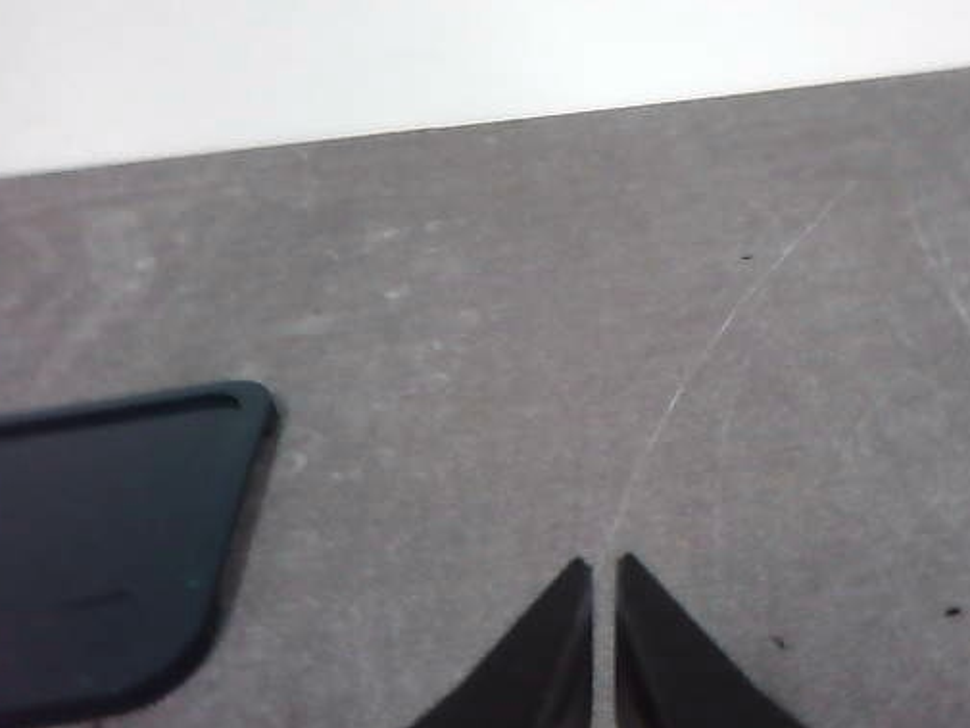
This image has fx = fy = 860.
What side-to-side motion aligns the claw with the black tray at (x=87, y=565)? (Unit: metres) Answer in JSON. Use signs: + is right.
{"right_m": -0.176}

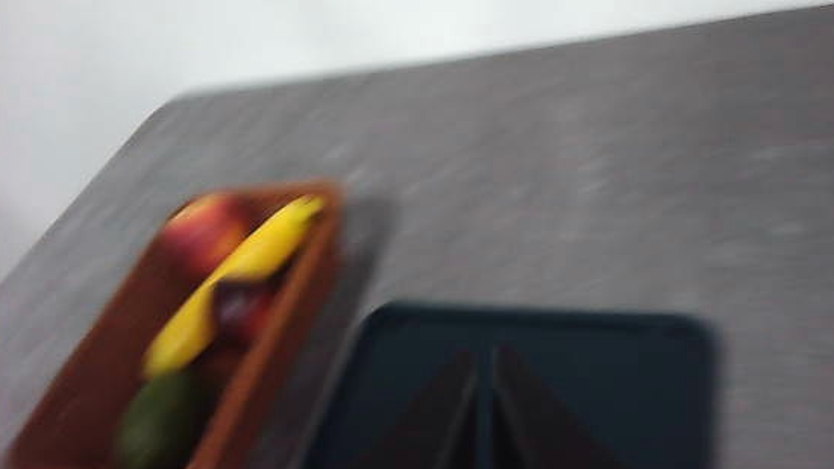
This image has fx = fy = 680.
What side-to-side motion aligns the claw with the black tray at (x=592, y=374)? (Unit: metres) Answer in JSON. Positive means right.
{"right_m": 0.073}

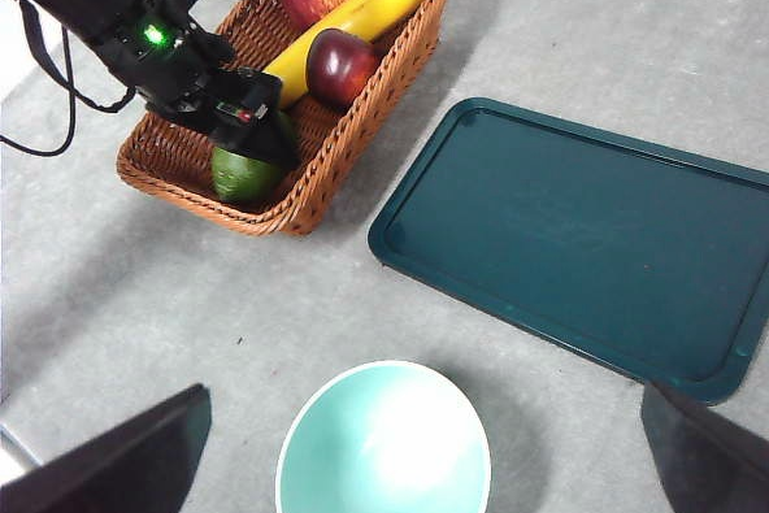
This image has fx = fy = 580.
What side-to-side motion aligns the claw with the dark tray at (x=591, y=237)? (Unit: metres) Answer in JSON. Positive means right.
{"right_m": 0.113}

